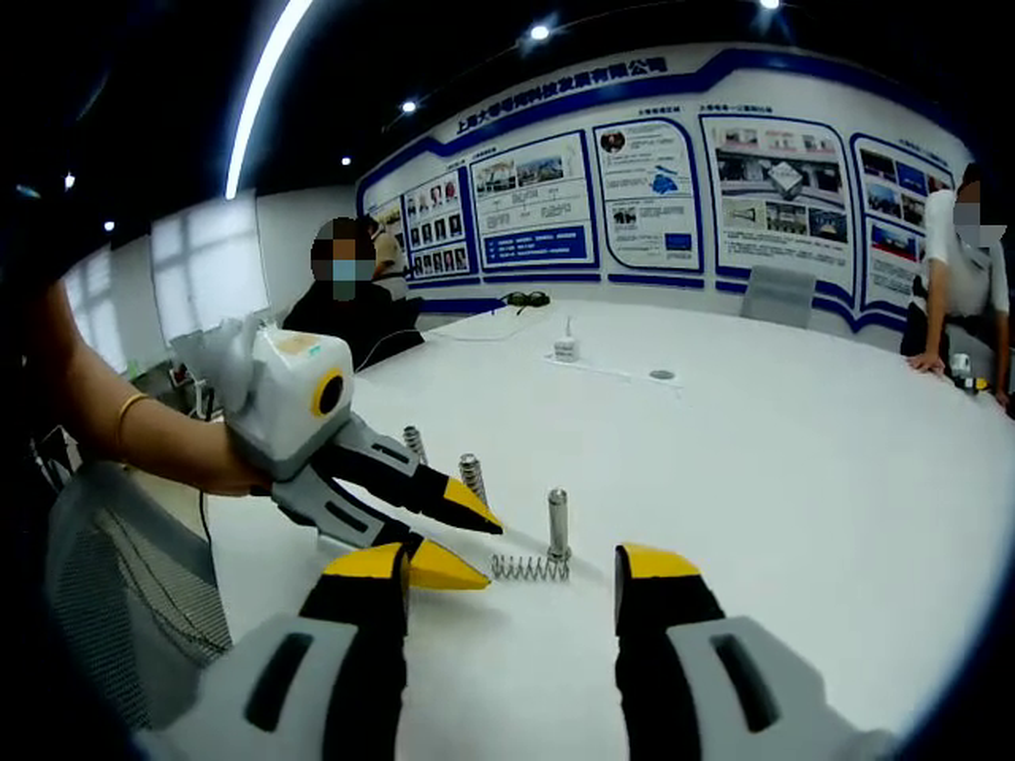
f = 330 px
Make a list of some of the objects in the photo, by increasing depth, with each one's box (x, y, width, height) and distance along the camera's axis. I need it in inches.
metal spring: [492, 555, 77, 27], 8.1 in
silver metal pin: [547, 488, 24, 75], 8.2 in
metal spring: [460, 453, 28, 53], 9.4 in
metal spring: [403, 426, 25, 39], 11.3 in
small white bottle: [553, 317, 26, 46], 22.0 in
grey chair: [741, 265, 74, 65], 48.3 in
blue white wall poster: [593, 119, 108, 152], 67.5 in
blue white wall poster: [471, 133, 124, 137], 92.6 in
blue white wall poster: [404, 171, 67, 110], 123.2 in

